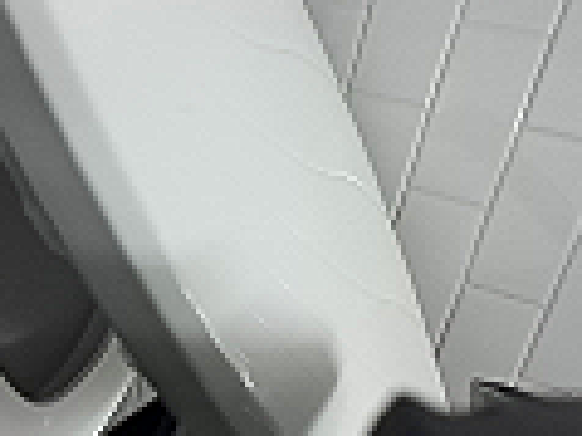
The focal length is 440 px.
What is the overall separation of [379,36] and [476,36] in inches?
3.31

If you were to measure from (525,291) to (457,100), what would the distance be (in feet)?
0.639

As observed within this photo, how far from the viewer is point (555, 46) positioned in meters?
0.396

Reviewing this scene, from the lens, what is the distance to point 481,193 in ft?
1.417

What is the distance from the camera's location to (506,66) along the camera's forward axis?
1.334 ft

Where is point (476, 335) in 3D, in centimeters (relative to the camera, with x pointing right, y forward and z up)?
(18.8, 46.2, -12.0)

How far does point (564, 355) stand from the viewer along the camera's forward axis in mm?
446

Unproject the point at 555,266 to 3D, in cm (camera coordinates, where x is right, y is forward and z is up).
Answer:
(24.6, 43.2, -4.6)

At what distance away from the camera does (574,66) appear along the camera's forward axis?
1.301 ft

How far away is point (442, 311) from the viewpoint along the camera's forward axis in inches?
18.28

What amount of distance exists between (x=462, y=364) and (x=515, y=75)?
28.6 centimetres

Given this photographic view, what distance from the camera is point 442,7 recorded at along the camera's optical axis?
1.335 ft

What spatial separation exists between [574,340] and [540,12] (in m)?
0.302

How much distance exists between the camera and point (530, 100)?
0.408 m

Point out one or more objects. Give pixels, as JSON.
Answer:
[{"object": "lid", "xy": [217, 169]}]
